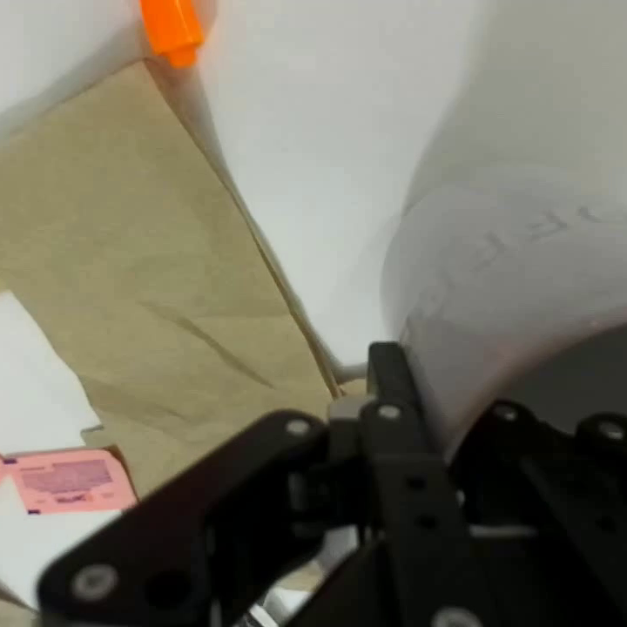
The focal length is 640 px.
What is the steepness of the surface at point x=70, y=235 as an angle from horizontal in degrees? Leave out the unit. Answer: 5
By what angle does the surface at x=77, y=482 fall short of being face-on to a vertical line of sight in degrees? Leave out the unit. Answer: 3
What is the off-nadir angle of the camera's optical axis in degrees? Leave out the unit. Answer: 25
